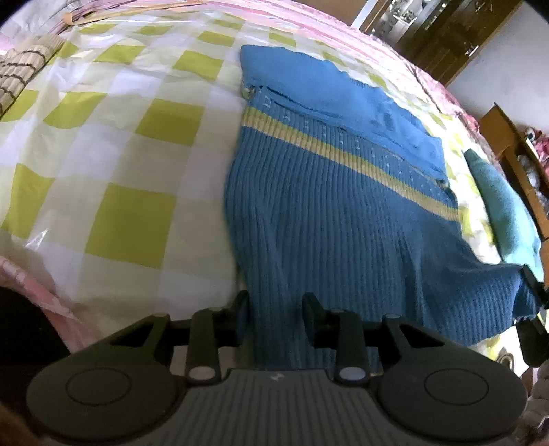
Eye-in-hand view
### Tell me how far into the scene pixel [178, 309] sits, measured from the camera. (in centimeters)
15.2

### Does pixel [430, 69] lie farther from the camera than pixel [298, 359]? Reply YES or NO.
YES

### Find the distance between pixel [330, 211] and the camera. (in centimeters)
22.6

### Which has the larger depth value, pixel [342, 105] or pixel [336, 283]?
pixel [342, 105]

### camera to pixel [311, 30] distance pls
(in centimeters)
56.4

